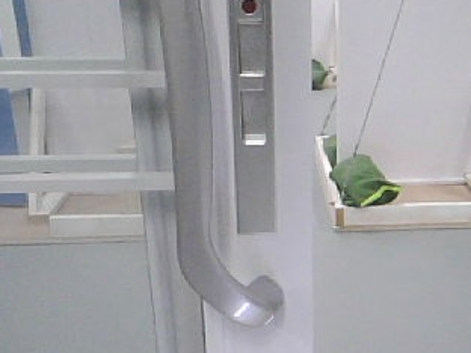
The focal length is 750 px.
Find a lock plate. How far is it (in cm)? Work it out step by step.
Location: (254, 88)
Endpoints: (233, 89), (271, 88)
Span in pixels = √((271 - 233)² + (89 - 88)²) = 38 px
Actual span ≈ 2.4 cm
Distance = focal length · actual span / span in pixels = 750 · 2.4 / 38 = 47.4 cm
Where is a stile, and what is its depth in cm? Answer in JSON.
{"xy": [290, 291], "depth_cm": 53.0}
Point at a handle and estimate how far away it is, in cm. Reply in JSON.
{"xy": [190, 216], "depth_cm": 44.9}
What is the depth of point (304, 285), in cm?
53.1
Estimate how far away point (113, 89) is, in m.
0.47
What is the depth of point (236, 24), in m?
0.45
